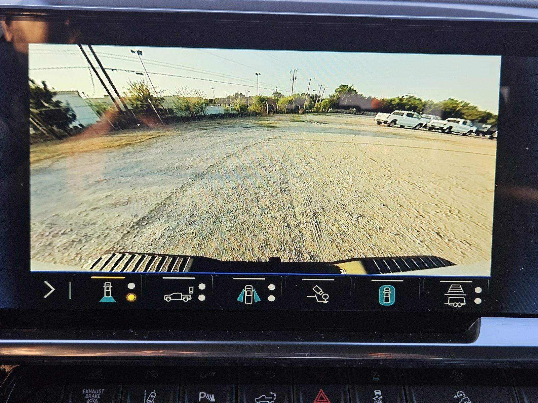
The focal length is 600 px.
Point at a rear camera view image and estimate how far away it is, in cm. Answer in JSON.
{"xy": [261, 160], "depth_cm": 36.0}
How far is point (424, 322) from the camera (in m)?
0.366
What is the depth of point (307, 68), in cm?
35.5
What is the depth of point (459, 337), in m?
0.364
